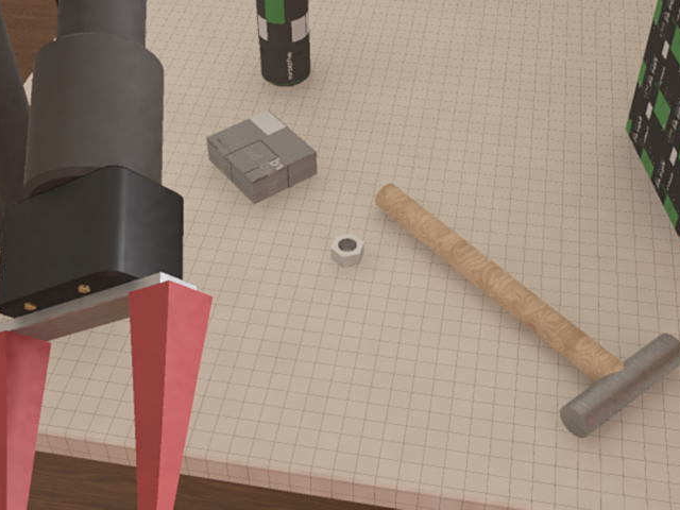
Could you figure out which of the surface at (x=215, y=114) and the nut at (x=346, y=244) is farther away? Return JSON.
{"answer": "surface at (x=215, y=114)"}

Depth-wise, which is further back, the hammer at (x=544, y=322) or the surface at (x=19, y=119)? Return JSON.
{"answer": "hammer at (x=544, y=322)"}

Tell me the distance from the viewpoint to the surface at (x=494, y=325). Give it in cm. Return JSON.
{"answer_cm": 80.3}

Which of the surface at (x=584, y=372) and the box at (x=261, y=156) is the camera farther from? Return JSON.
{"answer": "box at (x=261, y=156)"}

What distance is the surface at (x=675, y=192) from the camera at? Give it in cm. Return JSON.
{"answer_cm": 87.3}

